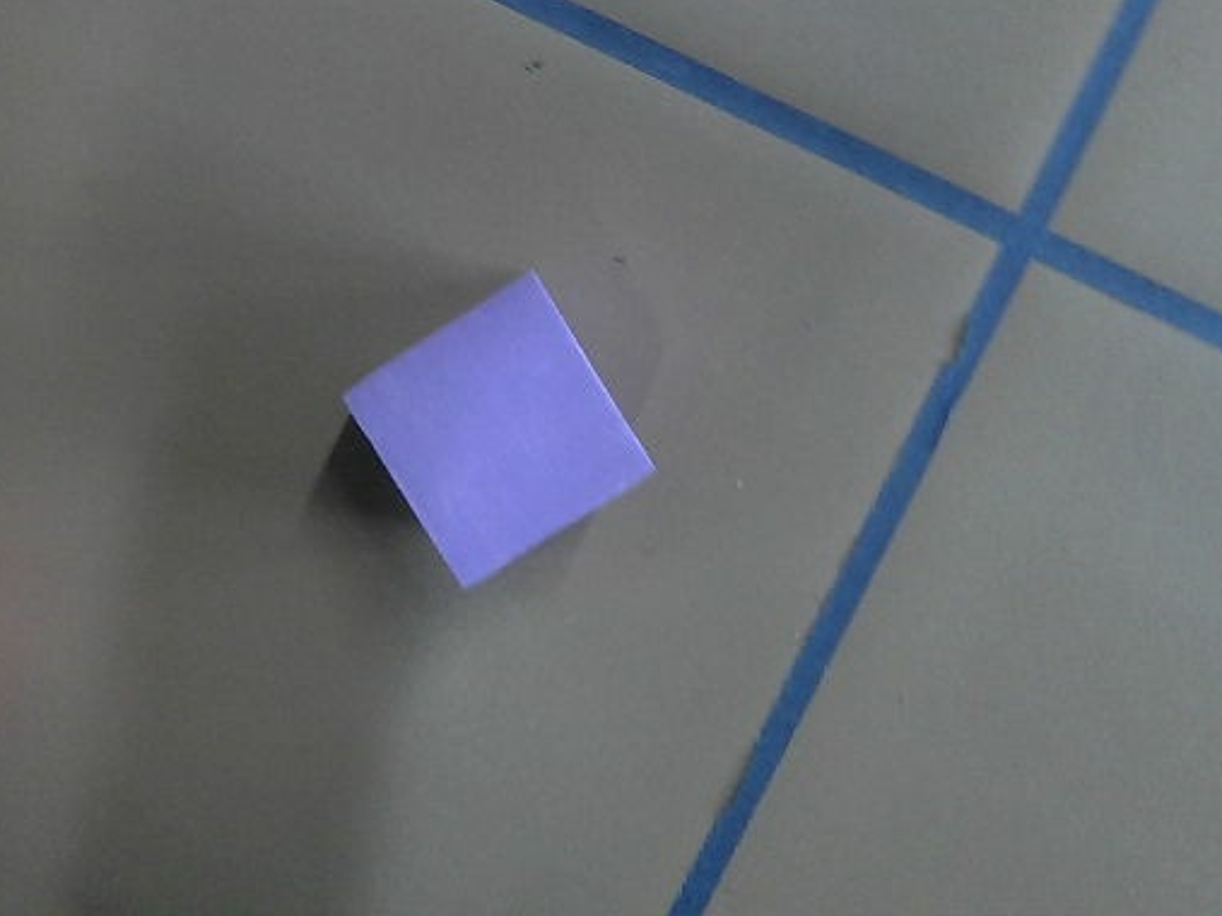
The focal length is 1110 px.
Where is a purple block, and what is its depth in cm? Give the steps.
Location: (502, 439)
Edge pixels: (437, 333), (559, 529)
Size in pixels = √((559 − 437)² + (529 − 333)²) = 231 px
Physical size ≈ 6.0 cm
Distance = focal length × physical size / size in pixels = 1110 × 6.0 / 231 = 28.8 cm
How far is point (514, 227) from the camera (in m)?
0.34
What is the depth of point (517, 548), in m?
0.29
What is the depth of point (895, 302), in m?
0.34
